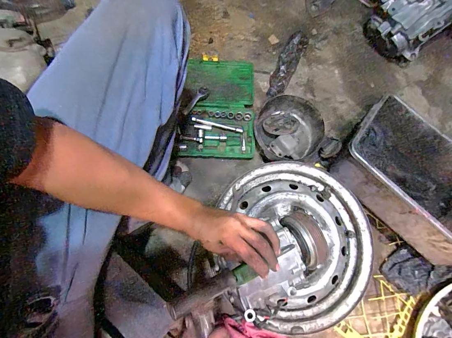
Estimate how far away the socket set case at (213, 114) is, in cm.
77.5
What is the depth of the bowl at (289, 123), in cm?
75.3
